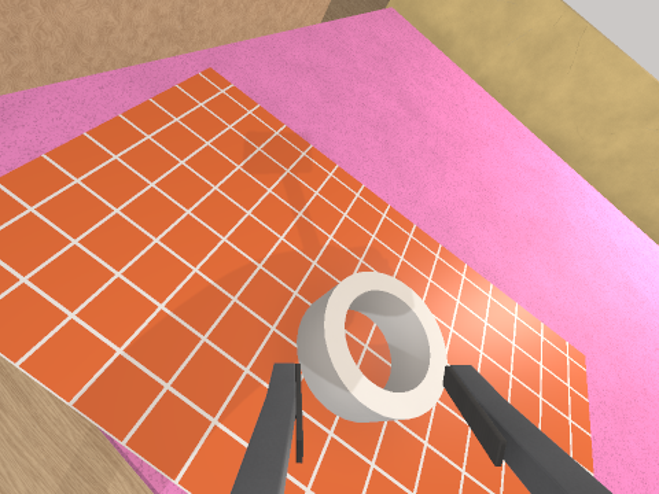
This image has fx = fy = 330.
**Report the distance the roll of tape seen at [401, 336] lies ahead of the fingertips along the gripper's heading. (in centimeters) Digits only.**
12.4

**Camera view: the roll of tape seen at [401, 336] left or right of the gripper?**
right

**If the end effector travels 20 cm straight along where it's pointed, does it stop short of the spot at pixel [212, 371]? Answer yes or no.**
no

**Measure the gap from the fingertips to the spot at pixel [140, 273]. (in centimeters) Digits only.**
18.1

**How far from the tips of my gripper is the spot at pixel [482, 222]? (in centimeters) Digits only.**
39.5

